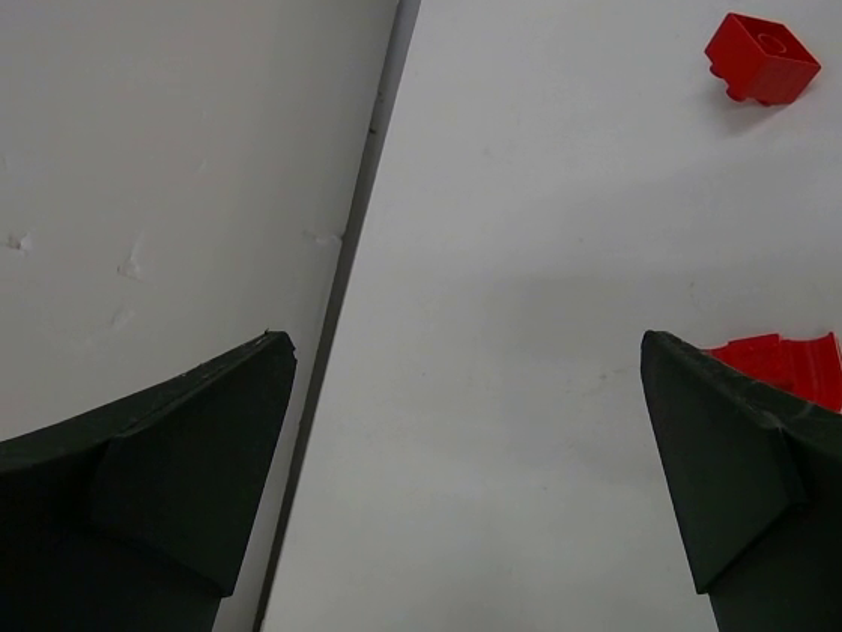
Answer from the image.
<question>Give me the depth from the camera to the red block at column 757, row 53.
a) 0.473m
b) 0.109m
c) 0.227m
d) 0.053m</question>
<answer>c</answer>
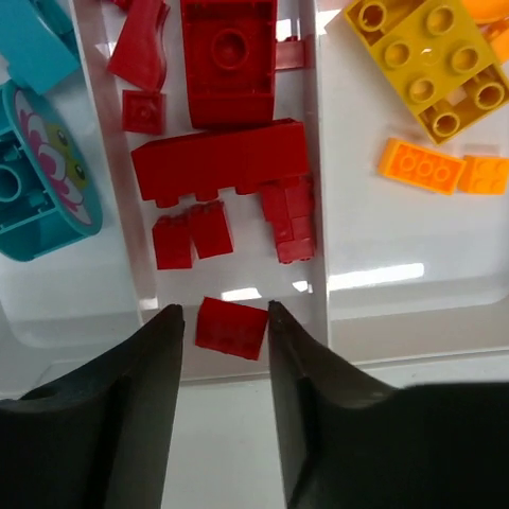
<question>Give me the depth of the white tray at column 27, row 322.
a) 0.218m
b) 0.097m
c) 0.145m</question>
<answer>a</answer>
